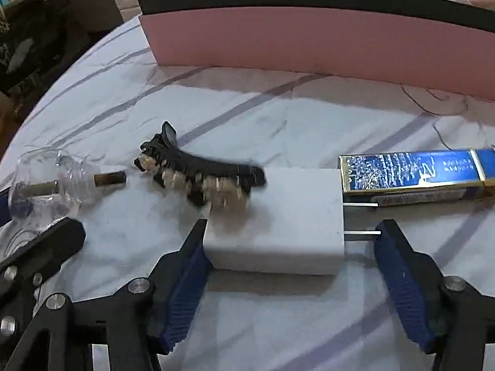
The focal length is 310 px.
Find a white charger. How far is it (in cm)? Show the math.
Position in the image: (278, 221)
Edge pixels: (207, 218), (343, 222)
Span in pixels = √((343 − 207)² + (222 − 218)²) = 136 px
Physical span ≈ 4.9 cm
Depth = focal length × physical span ÷ span in pixels = 310 × 4.9 ÷ 136 = 11.2 cm
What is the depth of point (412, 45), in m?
0.156
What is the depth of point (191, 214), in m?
0.129
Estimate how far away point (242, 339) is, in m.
0.093
